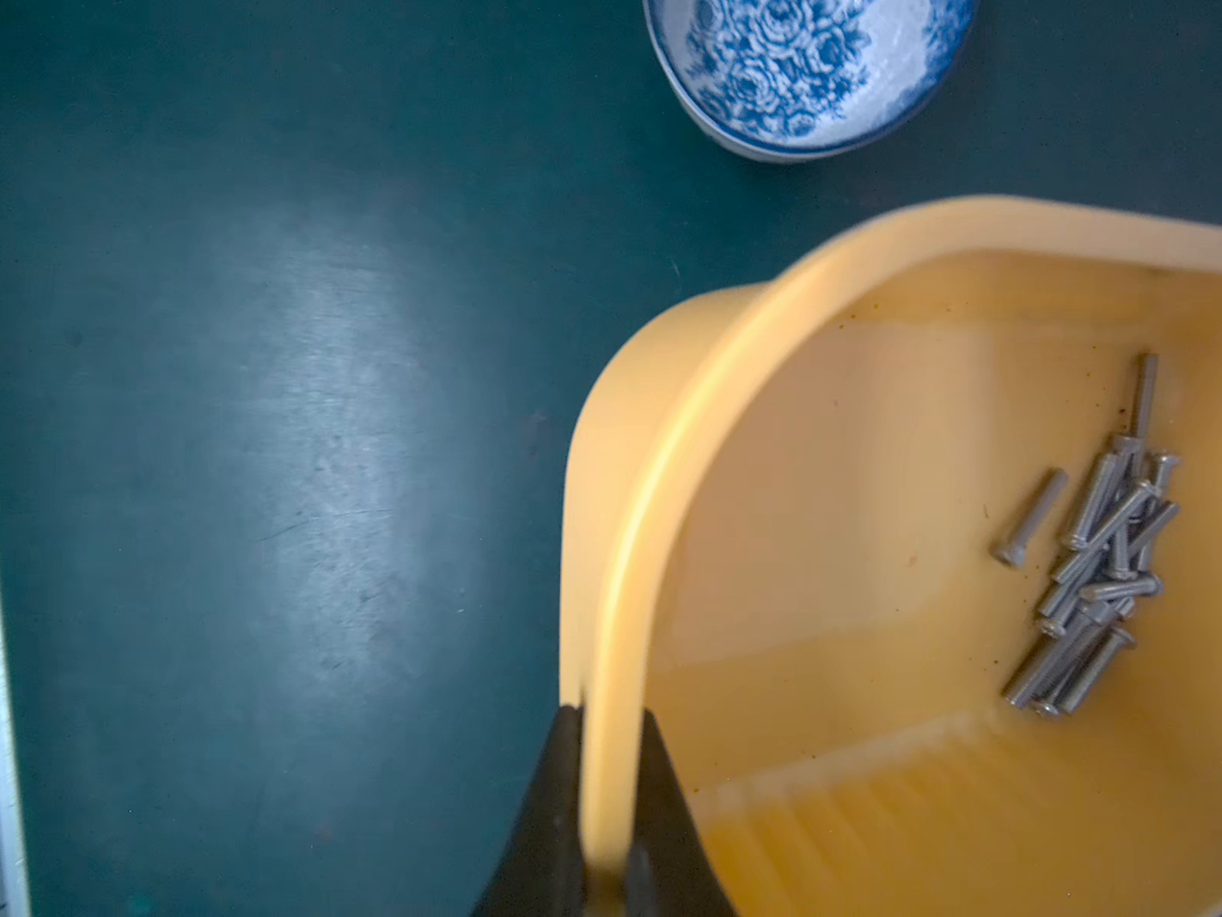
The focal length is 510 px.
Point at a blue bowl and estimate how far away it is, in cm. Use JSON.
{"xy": [798, 78], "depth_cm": 21.7}
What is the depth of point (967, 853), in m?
0.155
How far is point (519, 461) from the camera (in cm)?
24.8
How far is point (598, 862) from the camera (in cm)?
6.8
